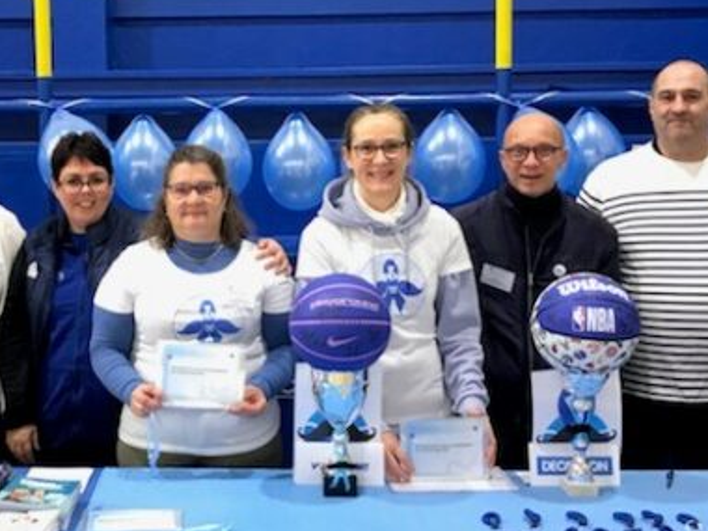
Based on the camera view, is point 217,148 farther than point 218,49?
No

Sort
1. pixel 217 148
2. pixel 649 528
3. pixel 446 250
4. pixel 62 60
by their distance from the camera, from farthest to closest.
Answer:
pixel 62 60 → pixel 217 148 → pixel 446 250 → pixel 649 528

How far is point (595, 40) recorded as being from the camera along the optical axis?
16.2 feet

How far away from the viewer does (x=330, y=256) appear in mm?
2183

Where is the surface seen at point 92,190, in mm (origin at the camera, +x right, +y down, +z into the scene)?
(-591, -169, 2324)

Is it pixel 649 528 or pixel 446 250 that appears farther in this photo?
pixel 446 250

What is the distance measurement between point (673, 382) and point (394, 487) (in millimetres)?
775

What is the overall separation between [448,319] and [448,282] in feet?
0.26

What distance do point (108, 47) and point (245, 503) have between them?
3120 millimetres

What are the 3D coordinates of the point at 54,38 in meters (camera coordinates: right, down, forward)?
(-1.28, -0.98, 4.39)

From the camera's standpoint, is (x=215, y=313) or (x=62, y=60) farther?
(x=62, y=60)

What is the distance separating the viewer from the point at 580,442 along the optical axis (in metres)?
2.07

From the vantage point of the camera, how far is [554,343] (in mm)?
1988

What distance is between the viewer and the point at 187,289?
6.84 feet

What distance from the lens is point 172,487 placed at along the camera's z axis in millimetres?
2009

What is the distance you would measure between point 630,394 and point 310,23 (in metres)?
2.76

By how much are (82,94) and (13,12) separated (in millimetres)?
619

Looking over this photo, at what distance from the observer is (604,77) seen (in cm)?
478

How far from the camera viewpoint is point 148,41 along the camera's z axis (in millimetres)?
4686

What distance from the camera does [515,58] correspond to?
485cm

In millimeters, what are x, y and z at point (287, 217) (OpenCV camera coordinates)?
(-256, -186, 4032)

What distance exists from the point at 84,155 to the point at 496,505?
1.15 metres

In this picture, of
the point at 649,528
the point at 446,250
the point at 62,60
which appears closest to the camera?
the point at 649,528
